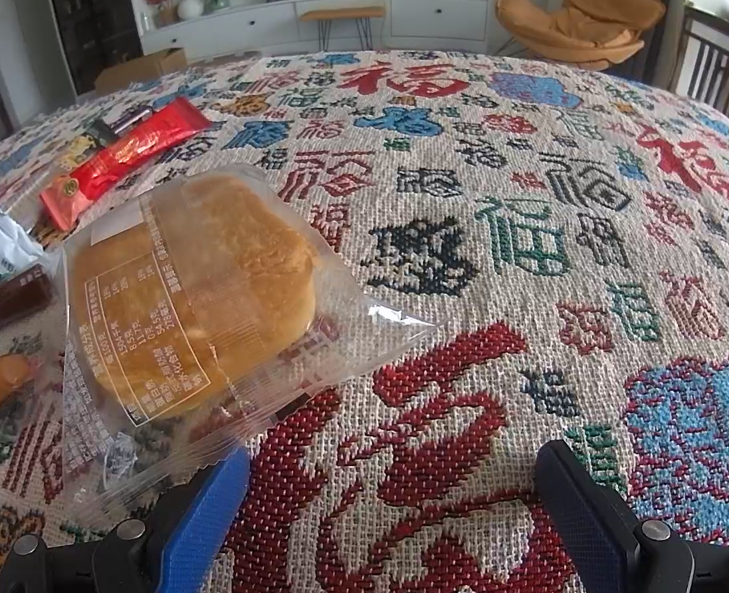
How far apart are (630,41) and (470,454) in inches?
73.64

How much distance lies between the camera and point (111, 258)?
0.355 feet

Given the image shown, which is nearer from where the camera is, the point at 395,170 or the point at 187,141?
the point at 395,170

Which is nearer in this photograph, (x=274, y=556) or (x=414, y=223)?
(x=274, y=556)

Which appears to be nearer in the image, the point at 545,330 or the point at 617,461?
the point at 617,461

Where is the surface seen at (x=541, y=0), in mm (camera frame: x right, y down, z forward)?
(893, -1599, 1609)

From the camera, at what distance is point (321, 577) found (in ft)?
0.286

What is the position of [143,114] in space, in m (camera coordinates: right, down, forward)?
(-0.199, -0.167, 0.305)

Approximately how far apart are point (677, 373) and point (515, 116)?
223 mm

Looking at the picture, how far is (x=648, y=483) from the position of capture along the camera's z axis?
94 mm

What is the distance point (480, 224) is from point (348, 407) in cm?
10.3

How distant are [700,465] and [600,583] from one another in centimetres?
7.6

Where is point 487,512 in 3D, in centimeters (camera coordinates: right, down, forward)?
(3.3, 5.8, 9.7)

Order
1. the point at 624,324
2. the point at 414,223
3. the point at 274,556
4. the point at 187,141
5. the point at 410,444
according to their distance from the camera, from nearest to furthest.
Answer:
the point at 274,556 → the point at 410,444 → the point at 624,324 → the point at 414,223 → the point at 187,141

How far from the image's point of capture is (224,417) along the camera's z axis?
4.61 inches

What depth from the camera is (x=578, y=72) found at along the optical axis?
1.247ft

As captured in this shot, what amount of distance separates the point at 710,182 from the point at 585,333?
0.219 m

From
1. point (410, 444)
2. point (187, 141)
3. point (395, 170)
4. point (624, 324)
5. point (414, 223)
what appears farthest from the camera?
point (187, 141)

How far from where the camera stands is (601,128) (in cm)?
26.3

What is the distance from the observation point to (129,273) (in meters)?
0.104

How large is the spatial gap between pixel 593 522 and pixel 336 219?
0.518 ft

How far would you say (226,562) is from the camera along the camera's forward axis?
0.089 metres

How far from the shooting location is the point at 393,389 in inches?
4.93
